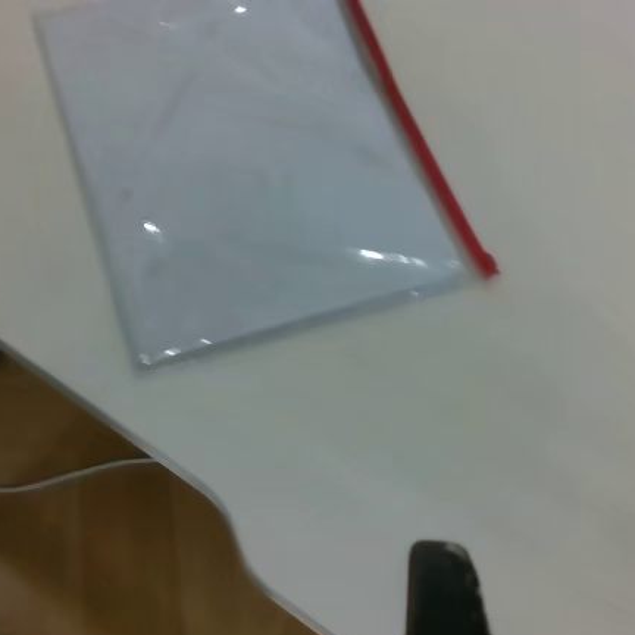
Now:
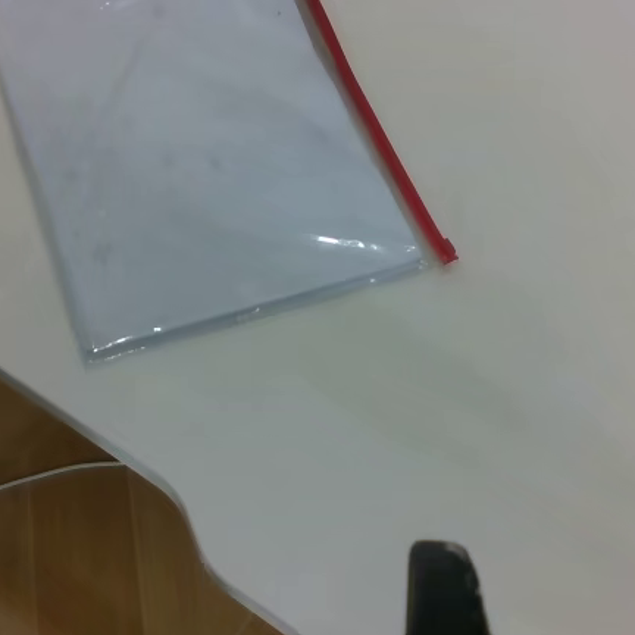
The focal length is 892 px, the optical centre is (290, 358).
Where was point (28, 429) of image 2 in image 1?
[74, 427]
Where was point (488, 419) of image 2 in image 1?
[527, 433]
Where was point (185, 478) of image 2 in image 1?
[232, 486]
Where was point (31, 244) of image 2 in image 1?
[87, 258]
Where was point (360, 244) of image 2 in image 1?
[403, 259]
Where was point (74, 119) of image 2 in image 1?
[127, 137]
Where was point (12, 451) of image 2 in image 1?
[59, 448]
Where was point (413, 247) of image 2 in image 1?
[455, 261]
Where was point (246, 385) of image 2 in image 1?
[290, 397]
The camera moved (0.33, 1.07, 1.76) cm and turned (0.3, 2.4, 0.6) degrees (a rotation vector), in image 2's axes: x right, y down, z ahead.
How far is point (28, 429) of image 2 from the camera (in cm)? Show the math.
Same point in image 1: (74, 427)
Lens distortion: small
With the camera's turn undone = (74, 427) rotated by (-0.3, -2.4, -0.6) degrees = (35, 435)
Disparity in x = 35 - 28 = 7 px, too small to triangulate
Depth by eye ≈ 133.1 cm
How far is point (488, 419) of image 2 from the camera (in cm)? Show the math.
Same point in image 1: (527, 433)
Lens distortion: small
With the camera's turn undone = (527, 433) rotated by (-0.3, -2.4, -0.6) degrees = (488, 435)
Disparity in y = 435 - 419 = 16 px
Pixels from centre = 435 - 358 = 77 px
Depth = (focal length * move down - pixels from centre * move ahead) / disparity = (892 * 1.07 - 77 * 1.76) / 16 = (954.44 - 135.52) / 16 = 818.92 / 16 = 51.2 cm
